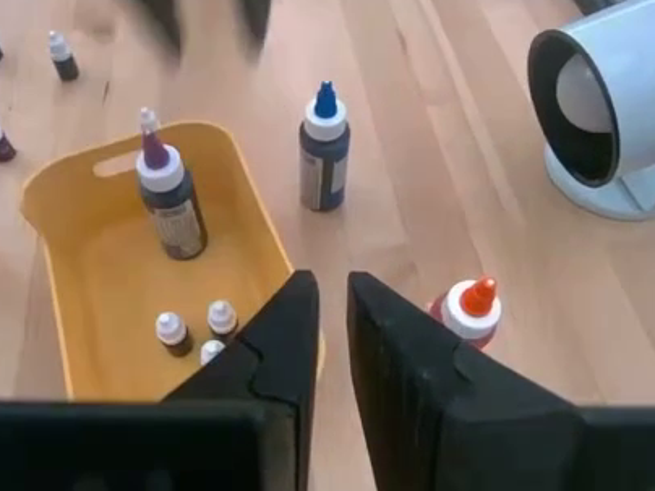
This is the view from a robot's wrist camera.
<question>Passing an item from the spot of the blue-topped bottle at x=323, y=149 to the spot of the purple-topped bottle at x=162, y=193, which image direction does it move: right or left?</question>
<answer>left</answer>
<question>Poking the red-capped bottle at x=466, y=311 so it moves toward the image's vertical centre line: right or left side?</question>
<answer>right</answer>
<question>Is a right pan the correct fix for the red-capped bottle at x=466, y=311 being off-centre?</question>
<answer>yes</answer>
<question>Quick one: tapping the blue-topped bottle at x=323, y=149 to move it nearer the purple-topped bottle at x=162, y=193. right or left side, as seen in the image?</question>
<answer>right</answer>
